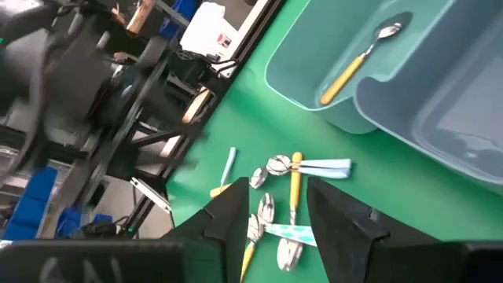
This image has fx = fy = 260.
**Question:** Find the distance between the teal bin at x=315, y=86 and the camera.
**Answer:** 457 millimeters

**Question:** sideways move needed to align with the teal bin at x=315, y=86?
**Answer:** 100 millimeters right

